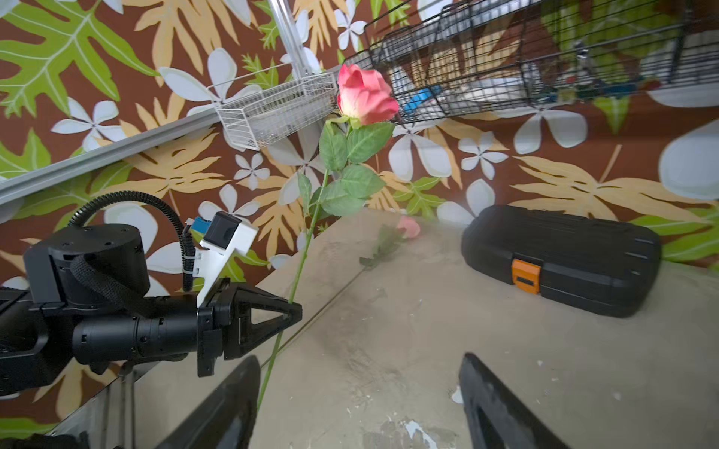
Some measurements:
Can you tell me which way the gripper should slide sideways to avoid the black case located at x=597, y=257? Answer in JSON.
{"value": "left"}
On the image's horizontal axis, does the black case located at x=597, y=257 fall left or right of the pink rose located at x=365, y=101? Answer in JSON.
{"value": "right"}
The black case located at x=597, y=257 won't move. To reach it, does the pink rose go up or down in the image? Answer in JSON.
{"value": "down"}
